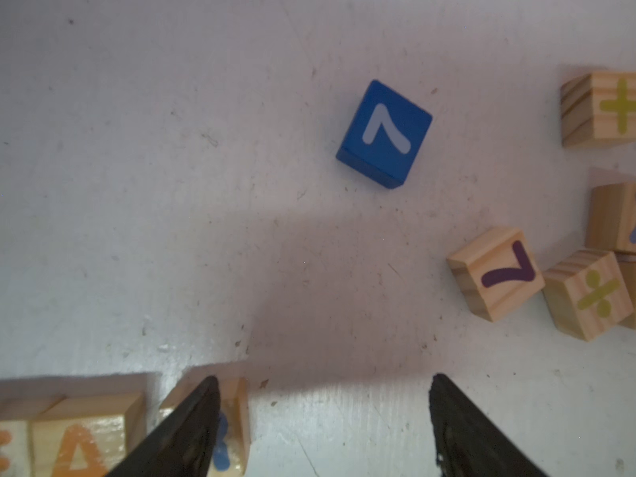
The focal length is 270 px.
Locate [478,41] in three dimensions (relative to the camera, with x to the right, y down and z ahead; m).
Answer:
(0.078, -0.088, 0.125)

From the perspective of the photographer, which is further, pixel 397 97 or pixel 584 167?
pixel 584 167

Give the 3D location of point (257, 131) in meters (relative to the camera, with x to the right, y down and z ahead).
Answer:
(-0.026, -0.043, 0.117)

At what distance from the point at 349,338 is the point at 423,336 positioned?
0.04 meters

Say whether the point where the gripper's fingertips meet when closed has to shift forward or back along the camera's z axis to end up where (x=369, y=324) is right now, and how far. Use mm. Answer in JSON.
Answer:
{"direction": "forward", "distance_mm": 28}

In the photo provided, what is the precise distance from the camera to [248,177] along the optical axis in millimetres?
117

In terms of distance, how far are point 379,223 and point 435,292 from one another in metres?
0.04

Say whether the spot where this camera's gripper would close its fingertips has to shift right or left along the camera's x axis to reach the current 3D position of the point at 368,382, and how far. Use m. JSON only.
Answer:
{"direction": "right", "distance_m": 0.019}

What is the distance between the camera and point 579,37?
13.0 centimetres

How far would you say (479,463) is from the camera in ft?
0.21

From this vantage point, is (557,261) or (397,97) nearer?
(397,97)

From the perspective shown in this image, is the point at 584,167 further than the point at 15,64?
Yes

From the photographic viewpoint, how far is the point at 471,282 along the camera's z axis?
11.5 centimetres

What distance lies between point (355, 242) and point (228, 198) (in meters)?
0.06

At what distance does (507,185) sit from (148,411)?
0.619 ft

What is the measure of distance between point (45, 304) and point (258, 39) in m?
0.13

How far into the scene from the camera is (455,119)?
125 millimetres

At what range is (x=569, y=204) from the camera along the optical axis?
13.1cm

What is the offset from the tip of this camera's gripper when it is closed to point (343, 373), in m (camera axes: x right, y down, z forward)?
(0.007, 0.007, 0.027)

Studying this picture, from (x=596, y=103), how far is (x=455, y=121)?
6.2 centimetres

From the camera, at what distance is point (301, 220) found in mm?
119

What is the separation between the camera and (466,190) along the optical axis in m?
0.13

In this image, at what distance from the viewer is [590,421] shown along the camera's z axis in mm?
135

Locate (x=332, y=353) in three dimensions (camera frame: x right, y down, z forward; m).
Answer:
(0.007, 0.049, 0.122)

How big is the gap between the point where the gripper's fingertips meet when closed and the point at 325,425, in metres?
0.04
